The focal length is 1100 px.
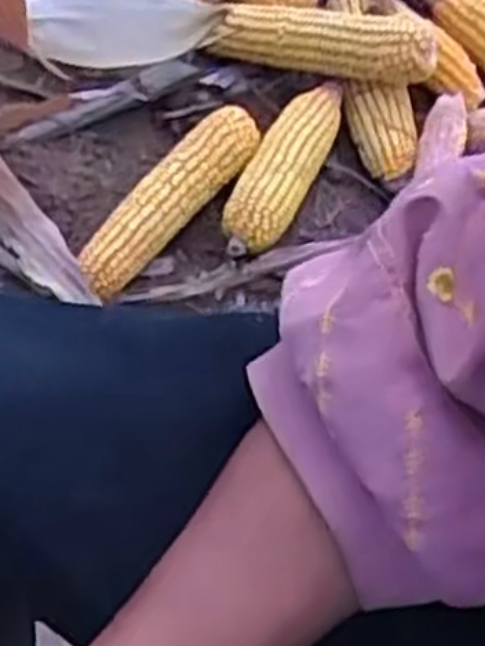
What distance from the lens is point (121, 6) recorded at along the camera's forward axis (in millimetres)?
944

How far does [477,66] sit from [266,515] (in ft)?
2.415

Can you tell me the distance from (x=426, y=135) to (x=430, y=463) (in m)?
0.651

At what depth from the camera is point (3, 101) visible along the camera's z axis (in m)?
1.004

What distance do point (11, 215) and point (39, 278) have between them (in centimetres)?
5.7

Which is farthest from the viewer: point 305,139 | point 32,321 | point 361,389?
point 305,139

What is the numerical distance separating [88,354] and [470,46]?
687 mm

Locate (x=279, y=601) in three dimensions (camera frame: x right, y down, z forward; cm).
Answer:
(1.2, 9.3, 36.6)

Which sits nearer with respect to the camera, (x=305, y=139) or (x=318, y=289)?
(x=318, y=289)

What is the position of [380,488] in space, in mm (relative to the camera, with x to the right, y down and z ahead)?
(43, 53, 353)

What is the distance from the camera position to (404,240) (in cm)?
37.1

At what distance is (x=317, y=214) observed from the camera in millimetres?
970

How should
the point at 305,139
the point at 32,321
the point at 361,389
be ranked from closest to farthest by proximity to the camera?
the point at 361,389
the point at 32,321
the point at 305,139

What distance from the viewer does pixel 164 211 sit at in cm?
92.5

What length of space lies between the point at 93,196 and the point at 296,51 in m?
0.219

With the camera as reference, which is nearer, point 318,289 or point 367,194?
point 318,289

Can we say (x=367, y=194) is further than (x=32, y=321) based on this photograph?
Yes

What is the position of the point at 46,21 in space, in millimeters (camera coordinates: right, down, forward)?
(-174, -267, 965)

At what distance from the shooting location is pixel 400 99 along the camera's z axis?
976 millimetres

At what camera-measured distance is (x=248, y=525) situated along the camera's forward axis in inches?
14.53

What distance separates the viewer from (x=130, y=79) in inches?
37.96

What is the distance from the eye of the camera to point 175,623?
35.9 centimetres

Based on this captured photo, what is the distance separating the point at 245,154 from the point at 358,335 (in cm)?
60.7
